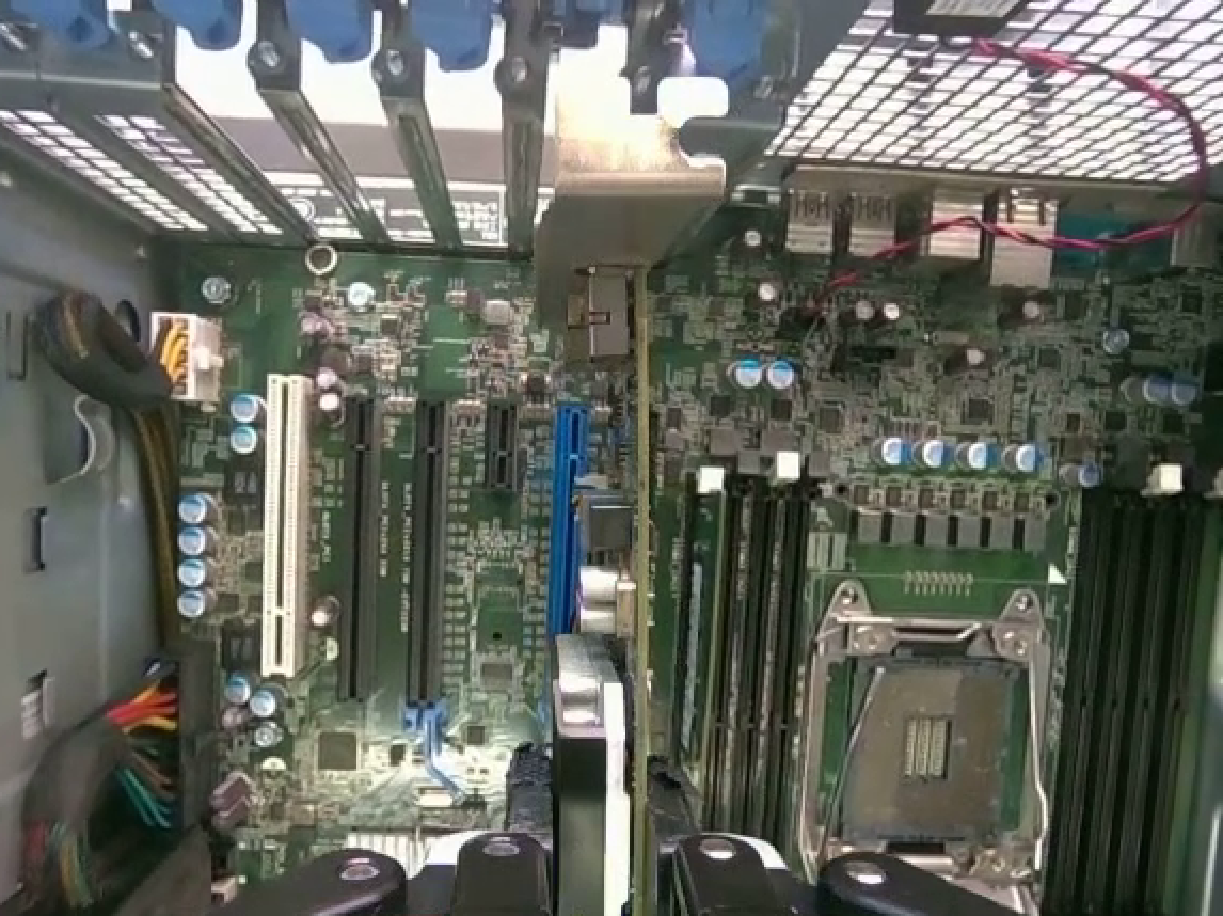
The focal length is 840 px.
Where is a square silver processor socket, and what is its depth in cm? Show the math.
Location: (931, 739)
Endpoints: (807, 722), (1039, 734)
Size in pixels = √((1039 - 807)² + (734 - 722)²) = 232 px
True size ≈ 7.5 cm
Distance = focal length × true size / size in pixels = 840 × 7.5 / 232 = 27.2 cm
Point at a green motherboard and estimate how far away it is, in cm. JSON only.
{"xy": [468, 598], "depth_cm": 25.4}
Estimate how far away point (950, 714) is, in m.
0.26
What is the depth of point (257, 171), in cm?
18.3
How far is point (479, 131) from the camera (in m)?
0.15
